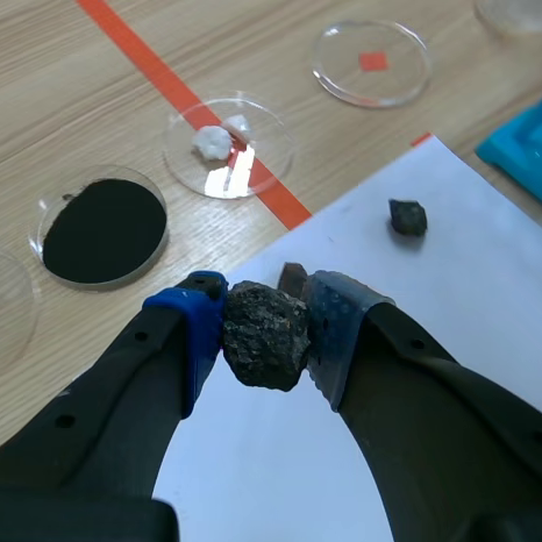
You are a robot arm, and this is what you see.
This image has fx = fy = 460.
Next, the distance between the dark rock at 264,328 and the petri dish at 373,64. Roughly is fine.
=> around 31 centimetres
